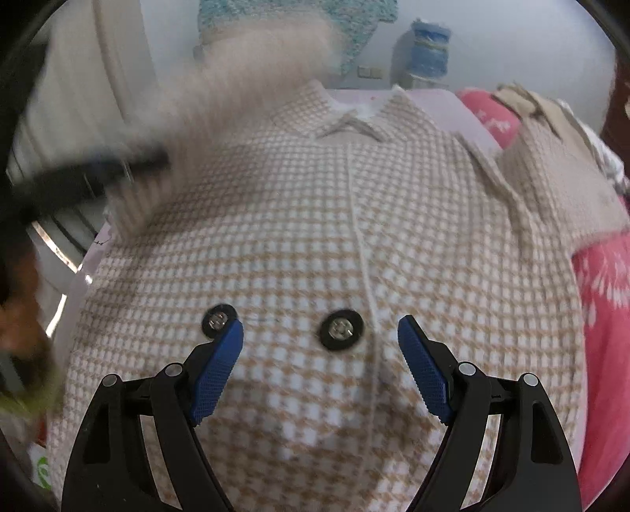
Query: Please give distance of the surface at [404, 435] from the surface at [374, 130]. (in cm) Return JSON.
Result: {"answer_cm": 34.7}
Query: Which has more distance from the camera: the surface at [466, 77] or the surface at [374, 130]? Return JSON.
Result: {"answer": "surface at [466, 77]"}
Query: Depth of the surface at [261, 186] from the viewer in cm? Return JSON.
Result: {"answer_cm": 23.7}
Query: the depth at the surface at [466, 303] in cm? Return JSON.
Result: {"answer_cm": 14.2}
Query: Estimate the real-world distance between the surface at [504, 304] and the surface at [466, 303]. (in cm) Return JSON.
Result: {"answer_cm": 3.4}
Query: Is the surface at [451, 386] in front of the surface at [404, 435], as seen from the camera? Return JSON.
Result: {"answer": true}
